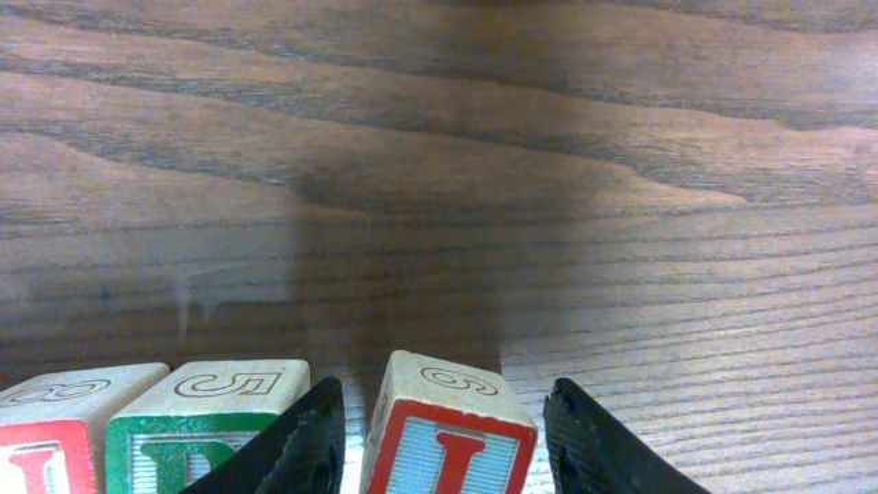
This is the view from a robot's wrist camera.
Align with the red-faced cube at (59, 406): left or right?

I'm going with left.

